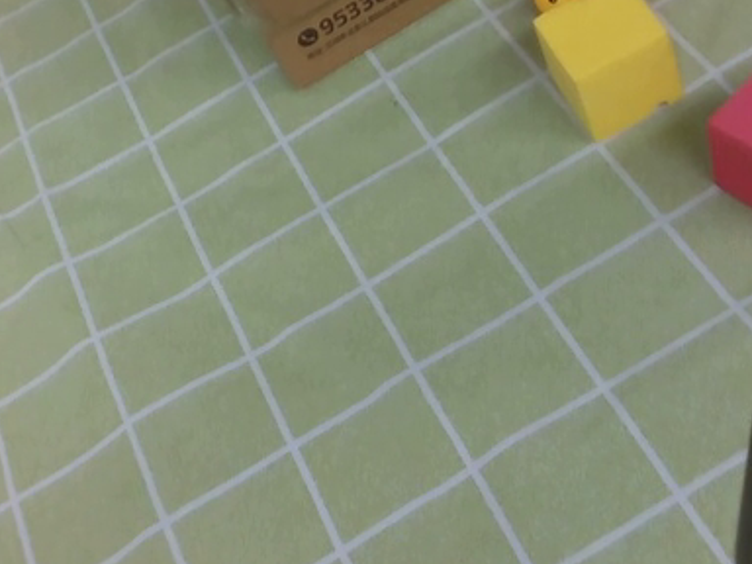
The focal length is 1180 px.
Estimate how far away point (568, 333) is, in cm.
40.1
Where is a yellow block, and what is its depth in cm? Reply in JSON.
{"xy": [608, 51], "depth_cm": 41.3}
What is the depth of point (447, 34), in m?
0.491
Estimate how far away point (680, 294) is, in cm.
39.6
